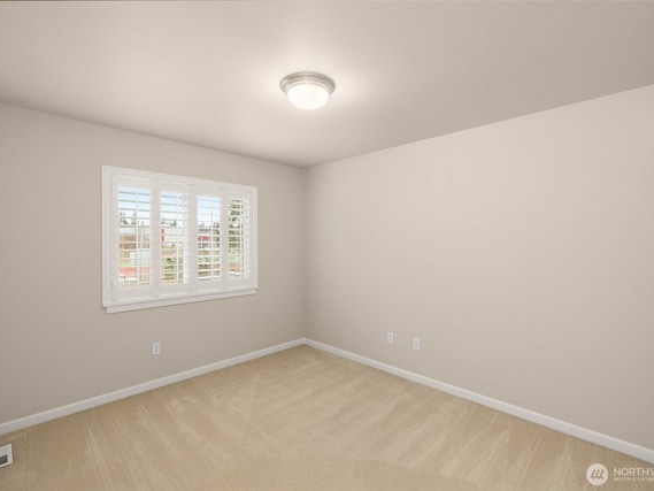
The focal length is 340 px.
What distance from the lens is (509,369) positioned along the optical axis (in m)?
2.84

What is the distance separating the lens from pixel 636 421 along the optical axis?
2278 mm

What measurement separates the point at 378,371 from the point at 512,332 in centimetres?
147

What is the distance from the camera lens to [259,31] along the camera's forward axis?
5.47 feet

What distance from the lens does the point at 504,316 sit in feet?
9.41

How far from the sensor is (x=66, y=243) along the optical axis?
9.00 feet

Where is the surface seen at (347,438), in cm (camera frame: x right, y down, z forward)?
(15, 140, 246)

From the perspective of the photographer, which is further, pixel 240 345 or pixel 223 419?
pixel 240 345

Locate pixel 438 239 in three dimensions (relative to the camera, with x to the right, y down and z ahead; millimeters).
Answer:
(1070, -55, 3281)

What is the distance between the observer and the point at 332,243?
4.29 m

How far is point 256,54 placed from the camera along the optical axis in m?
1.86

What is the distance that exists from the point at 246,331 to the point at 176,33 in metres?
3.12

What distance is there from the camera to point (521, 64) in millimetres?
1974

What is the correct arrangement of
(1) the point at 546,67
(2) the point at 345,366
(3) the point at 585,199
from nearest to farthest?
1. (1) the point at 546,67
2. (3) the point at 585,199
3. (2) the point at 345,366

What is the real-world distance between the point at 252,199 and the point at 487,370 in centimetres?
302

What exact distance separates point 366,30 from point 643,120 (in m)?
1.96

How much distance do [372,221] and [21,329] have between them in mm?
3235

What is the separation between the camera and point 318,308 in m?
4.50

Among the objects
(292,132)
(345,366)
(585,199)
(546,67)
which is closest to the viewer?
(546,67)

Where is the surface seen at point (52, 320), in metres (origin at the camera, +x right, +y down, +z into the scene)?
(-2.18, 0.59, 2.68)

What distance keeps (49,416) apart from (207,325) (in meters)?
1.42

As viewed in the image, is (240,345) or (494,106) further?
(240,345)

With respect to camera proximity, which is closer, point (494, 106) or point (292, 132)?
point (494, 106)
